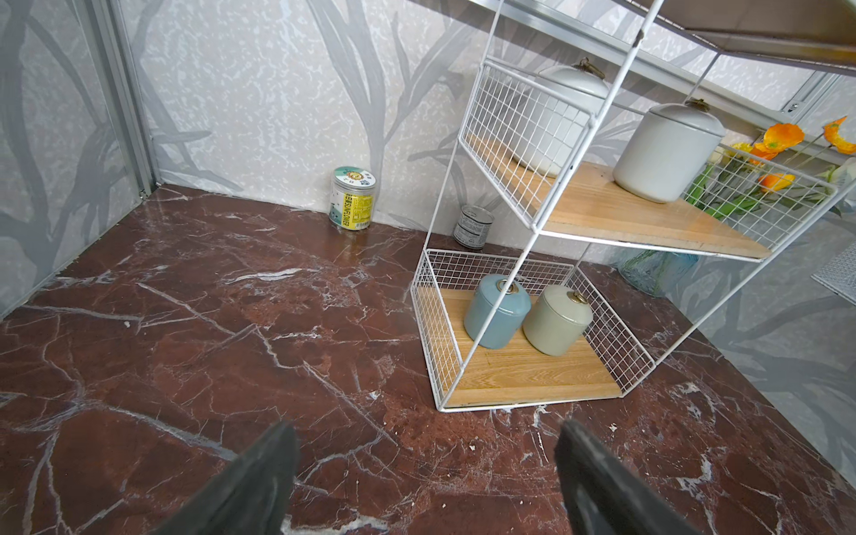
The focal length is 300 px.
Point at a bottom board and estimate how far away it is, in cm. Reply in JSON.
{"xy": [512, 374], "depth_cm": 41.6}
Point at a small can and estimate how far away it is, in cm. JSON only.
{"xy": [352, 192], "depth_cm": 53.2}
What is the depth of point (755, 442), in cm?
47.1
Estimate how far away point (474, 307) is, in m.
0.425
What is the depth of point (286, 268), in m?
0.458
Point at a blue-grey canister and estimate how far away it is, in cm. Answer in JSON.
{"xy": [515, 305], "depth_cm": 39.7}
